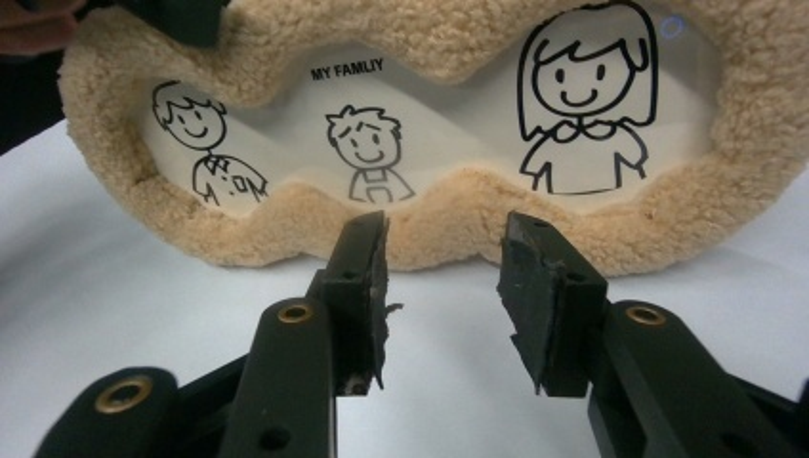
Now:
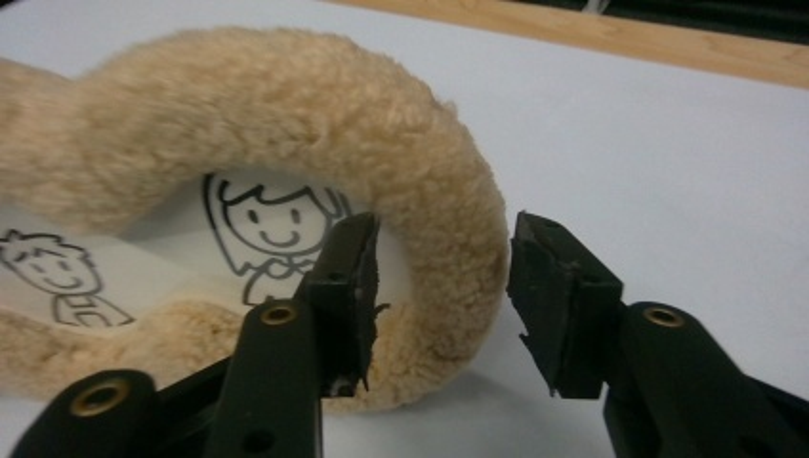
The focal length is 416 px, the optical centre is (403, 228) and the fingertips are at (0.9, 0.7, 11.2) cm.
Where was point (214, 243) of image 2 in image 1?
[515, 106]
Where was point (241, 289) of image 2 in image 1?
[524, 155]
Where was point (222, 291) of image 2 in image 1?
[503, 158]
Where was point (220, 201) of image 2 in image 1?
[534, 62]
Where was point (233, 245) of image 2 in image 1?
[531, 107]
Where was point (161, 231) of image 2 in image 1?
[470, 98]
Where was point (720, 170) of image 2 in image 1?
out of view
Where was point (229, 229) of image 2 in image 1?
[533, 91]
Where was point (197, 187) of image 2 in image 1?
[518, 50]
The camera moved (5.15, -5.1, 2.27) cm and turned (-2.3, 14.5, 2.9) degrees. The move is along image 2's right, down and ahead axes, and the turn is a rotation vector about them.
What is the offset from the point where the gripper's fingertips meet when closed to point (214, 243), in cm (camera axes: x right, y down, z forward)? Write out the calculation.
In image 1: (515, 106)
Lens distortion: small
Without the rotation = (515, 106) rotated by (2.3, -14.5, -2.9) degrees = (401, 89)
Parallax in x = 401 - 214 = 187 px
Pixels from centre = 401 - 403 = -2 px
Depth = (focal length * move right - pixels from centre * move ahead) / parallax = (416 * 5.15 - (-2) * 2.27) / 187 = (2142.4 - (-4.54)) / 187 = 2146.94 / 187 = 11.5 cm
Right of the camera = (x - centre x) * depth / focal length = (214 - 403) * 11.5 / 416 = -5.2 cm
Down from the camera = (y - centre y) * depth / focal length = (243 - 228) * 11.5 / 416 = 0.4 cm
Offset = (right, down, depth) - fingertips = (-5.2, 0.4, 11.5) - (0.9, 0.7, 11.2) = (-6.1, -0.3, 0.3) cm
Between the fingers? no
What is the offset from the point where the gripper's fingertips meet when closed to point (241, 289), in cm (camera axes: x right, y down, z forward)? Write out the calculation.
In image 1: (524, 155)
Lens distortion: small
Without the rotation = (524, 155) rotated by (2.3, -14.5, -2.9) degrees = (412, 137)
Parallax in x = 412 - 241 = 171 px
Pixels from centre = 412 - 403 = 9 px
Depth = (focal length * move right - pixels from centre * move ahead) / parallax = (416 * 5.15 - 9 * 2.27) / 171 = (2142.4 - 20.43) / 171 = 2121.97 / 171 = 12.4 cm
Right of the camera = (x - centre x) * depth / focal length = (241 - 403) * 12.4 / 416 = -4.8 cm
Down from the camera = (y - centre y) * depth / focal length = (289 - 228) * 12.4 / 416 = 1.8 cm
Offset = (right, down, depth) - fingertips = (-4.8, 1.8, 12.4) - (0.9, 0.7, 11.2) = (-5.7, 1.1, 1.2) cm
Between the fingers? no
